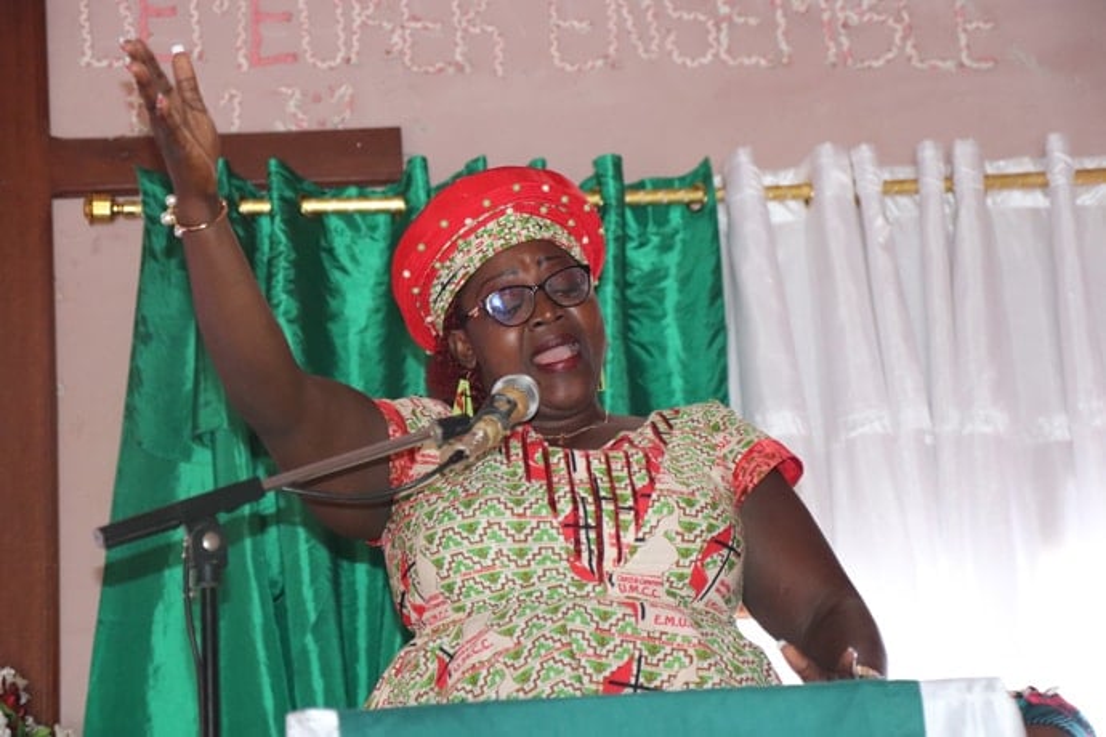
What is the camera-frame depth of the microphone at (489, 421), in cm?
349.7
